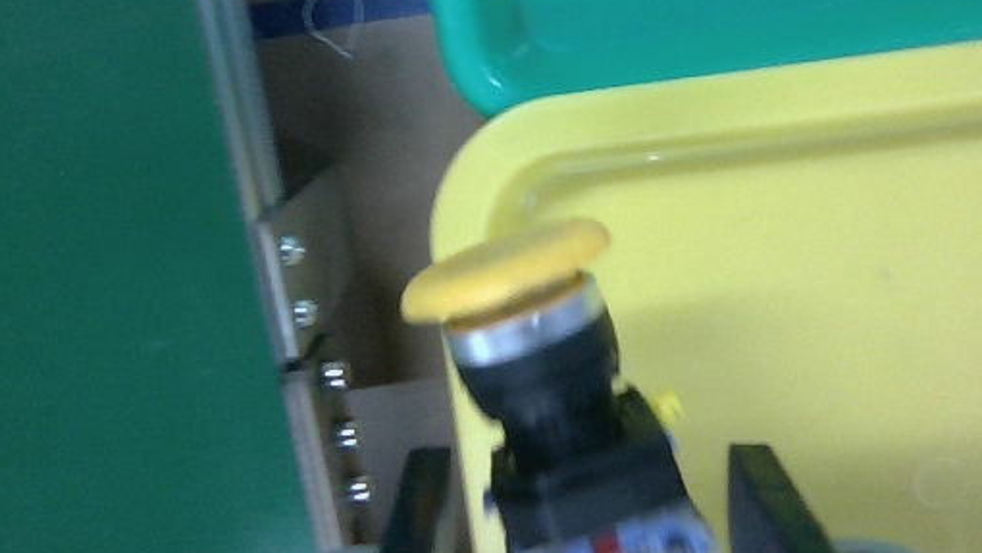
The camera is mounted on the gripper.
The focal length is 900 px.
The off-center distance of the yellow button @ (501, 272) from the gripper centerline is 0.015 metres to the left.
